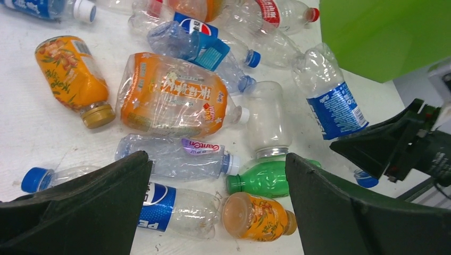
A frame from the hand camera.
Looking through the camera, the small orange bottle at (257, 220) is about 0.306 meters away.
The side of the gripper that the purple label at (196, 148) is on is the left.
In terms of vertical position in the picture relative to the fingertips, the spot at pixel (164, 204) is further down.
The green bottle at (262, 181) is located 0.230 meters from the end effector's fingertips.
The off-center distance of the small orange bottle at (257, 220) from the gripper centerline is 0.049 meters right.
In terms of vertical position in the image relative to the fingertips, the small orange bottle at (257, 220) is further down.
